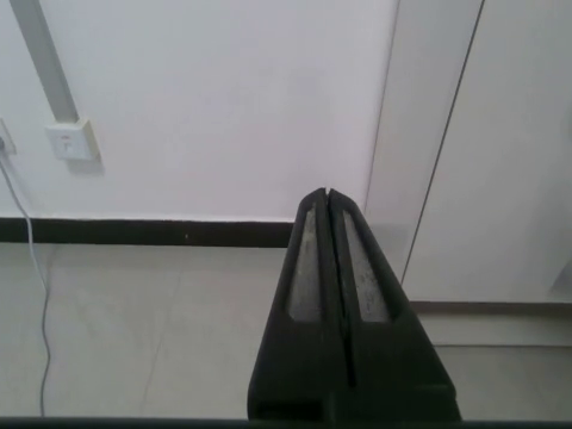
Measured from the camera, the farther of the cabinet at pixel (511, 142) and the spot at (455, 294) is the spot at (455, 294).
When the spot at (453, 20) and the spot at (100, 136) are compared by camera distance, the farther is the spot at (100, 136).
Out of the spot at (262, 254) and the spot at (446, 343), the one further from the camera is the spot at (262, 254).
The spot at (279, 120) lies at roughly 0.607 meters from the camera.
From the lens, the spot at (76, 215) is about 0.696 meters away.
